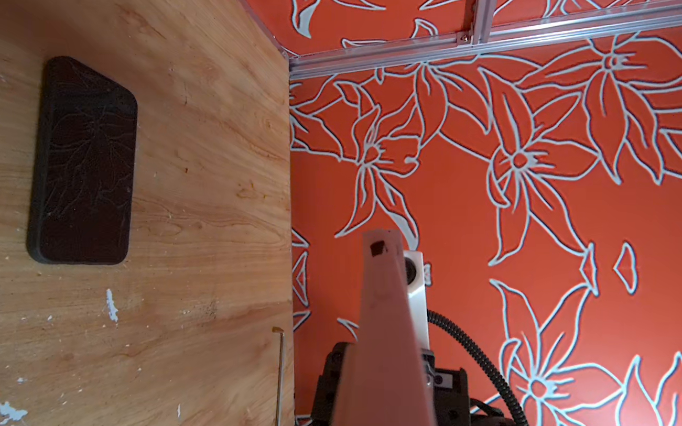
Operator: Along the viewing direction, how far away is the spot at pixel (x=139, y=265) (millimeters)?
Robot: 361
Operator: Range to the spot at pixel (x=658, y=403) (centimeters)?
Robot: 55.7
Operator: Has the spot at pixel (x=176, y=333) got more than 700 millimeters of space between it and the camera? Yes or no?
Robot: No
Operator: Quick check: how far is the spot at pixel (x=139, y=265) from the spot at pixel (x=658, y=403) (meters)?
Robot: 0.819
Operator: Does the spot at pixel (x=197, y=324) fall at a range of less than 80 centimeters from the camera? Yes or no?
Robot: Yes
